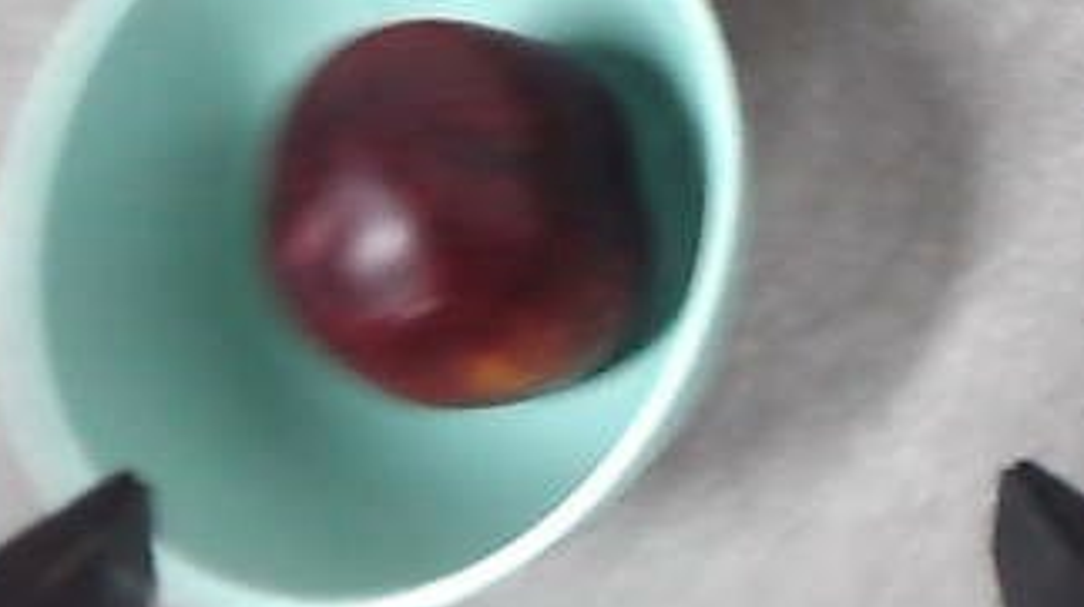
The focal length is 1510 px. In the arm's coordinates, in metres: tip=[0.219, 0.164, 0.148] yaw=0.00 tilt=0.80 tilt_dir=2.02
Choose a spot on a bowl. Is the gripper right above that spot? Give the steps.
Bowl: pixel (125, 263)
Where the gripper would land: (906, 591)
Offset right in the image ~ -0.117 m
Offset up in the image ~ 0.052 m
Image right, in the arm's axes = (cos(yaw), sin(yaw)) = (cos(0.00), sin(0.00)) = (1.000, 0.000)
Image up, in the arm's axes = (-sin(yaw), cos(yaw)) = (0.000, 1.000)
Move = offset right * image right + offset up * image up = -0.117 * (1.000, 0.000) + 0.052 * (0.000, 1.000) = (-0.117, 0.052) m
Target = tip + move = (0.219, 0.164) + (-0.117, 0.052) = (0.102, 0.216) m
Distance to move = sqrt((-0.117)**2 + 0.052**2) = 0.128 m
Lined up (within 0.02 m)? 0.128 >= 0.02, so no
